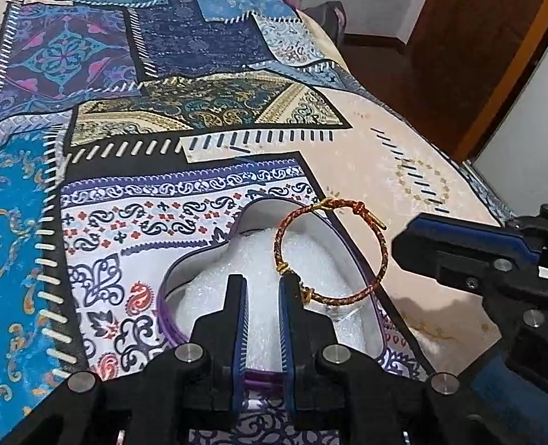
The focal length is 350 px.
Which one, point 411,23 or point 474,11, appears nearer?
point 474,11

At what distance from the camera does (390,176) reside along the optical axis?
0.278m

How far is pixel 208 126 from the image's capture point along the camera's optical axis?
251 mm

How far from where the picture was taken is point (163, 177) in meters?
0.212

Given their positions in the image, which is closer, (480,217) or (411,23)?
(480,217)

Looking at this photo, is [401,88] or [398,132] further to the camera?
[401,88]

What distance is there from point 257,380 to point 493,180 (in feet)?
4.132

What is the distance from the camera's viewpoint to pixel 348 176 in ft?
0.865

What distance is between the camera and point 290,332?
0.299 feet

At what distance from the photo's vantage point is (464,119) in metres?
1.587

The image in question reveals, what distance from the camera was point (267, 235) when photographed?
0.592 ft

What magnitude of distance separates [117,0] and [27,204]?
1.601ft

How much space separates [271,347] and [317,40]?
1.929ft

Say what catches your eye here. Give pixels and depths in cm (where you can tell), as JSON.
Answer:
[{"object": "heart-shaped box", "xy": [254, 224], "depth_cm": 18.1}, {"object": "red-and-gold cord bracelet", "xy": [331, 255]}]

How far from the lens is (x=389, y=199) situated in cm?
26.0

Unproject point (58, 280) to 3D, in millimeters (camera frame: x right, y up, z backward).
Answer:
(-109, -32, -153)

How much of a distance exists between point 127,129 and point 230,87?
0.126 m

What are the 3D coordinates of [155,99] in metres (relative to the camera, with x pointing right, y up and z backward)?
(-0.105, 0.108, -0.284)
